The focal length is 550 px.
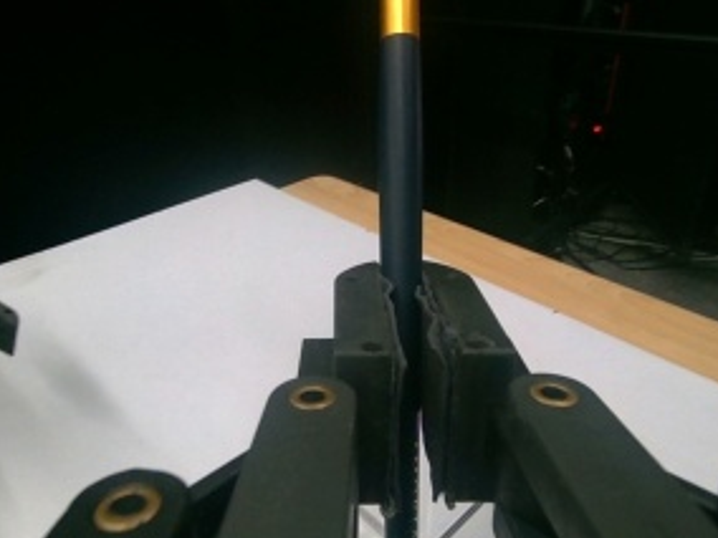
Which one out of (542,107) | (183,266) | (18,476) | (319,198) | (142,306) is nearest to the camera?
(18,476)

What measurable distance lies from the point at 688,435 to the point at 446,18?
46.20 inches

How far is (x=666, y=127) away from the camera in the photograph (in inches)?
64.54

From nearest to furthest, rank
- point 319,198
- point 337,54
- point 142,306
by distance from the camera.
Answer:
1. point 142,306
2. point 319,198
3. point 337,54

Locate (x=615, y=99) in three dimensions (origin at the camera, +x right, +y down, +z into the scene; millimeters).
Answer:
(855, -564, 1844)

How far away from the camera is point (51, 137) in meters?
0.872

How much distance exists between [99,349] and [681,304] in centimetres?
156.1

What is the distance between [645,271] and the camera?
1671 millimetres

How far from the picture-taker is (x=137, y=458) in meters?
0.304

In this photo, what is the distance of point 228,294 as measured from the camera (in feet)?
1.472

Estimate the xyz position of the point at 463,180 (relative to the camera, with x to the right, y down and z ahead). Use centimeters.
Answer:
(32.7, -27.6, 173.0)

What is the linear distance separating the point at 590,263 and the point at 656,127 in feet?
1.501

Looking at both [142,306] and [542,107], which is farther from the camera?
[542,107]

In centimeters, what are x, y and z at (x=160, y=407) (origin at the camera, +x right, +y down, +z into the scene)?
(-12.3, 8.6, 33.7)

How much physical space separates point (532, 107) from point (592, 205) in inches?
23.27

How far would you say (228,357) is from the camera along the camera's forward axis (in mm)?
379

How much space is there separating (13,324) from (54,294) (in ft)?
0.600

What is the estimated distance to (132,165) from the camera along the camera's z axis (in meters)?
0.995

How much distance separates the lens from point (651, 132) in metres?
1.707

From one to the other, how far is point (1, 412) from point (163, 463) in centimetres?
12.2

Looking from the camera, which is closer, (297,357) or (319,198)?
(297,357)

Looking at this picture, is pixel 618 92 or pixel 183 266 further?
pixel 618 92

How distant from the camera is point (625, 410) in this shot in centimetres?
32.3
